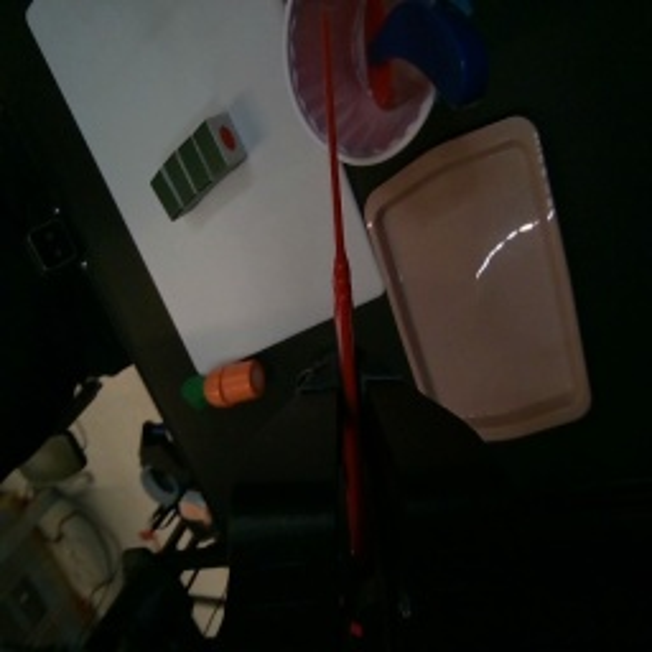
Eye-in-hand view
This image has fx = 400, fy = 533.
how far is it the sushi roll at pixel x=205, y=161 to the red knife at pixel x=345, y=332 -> 30.8 centimetres
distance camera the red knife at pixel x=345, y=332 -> 11.8 centimetres
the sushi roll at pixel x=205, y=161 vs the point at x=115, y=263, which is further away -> The point at x=115, y=263
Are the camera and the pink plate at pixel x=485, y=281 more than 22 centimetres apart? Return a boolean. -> True
